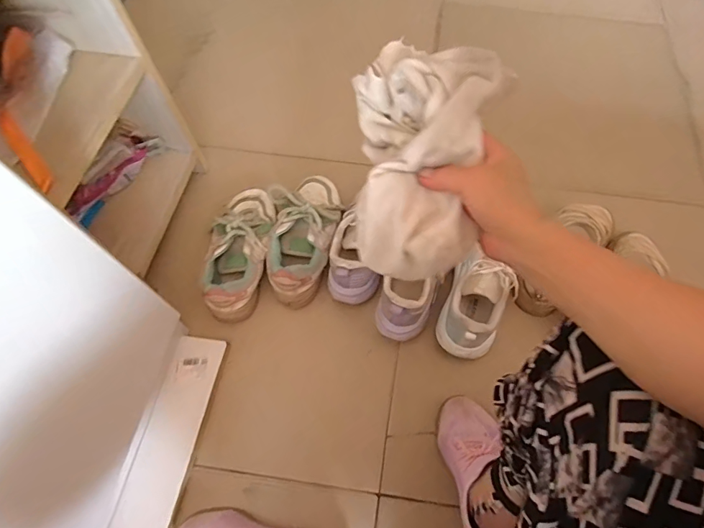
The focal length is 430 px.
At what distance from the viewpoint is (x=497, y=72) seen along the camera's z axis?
0.33 m

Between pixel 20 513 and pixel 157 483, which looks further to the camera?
pixel 157 483

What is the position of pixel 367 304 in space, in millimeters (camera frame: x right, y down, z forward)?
(30, 71, 745)

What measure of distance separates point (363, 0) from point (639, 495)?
4.872ft

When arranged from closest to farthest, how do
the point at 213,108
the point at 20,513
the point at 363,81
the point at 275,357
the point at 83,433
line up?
the point at 363,81 < the point at 20,513 < the point at 83,433 < the point at 275,357 < the point at 213,108

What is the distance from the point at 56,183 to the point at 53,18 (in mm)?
251

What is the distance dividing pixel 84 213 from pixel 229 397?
16.28 inches

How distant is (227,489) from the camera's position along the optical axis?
63.0 cm

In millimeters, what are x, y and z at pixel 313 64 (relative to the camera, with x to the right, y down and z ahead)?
(-111, -595, 1291)

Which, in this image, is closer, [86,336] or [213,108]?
[86,336]

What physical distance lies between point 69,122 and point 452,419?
689mm

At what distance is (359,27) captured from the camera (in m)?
1.29

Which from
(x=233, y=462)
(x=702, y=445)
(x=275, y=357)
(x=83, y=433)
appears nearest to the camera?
(x=702, y=445)

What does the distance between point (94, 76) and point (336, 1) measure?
1025 mm

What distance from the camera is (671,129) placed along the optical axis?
2.990ft

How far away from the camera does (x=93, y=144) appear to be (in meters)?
0.62

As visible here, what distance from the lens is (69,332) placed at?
0.56 meters

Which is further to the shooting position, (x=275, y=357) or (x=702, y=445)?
(x=275, y=357)

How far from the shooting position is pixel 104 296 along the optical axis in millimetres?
601

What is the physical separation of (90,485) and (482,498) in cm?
48.3

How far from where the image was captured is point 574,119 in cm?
102.6

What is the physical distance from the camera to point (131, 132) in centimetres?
82.5

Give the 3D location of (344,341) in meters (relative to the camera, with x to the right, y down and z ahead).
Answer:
(-0.011, 0.131, 0.730)
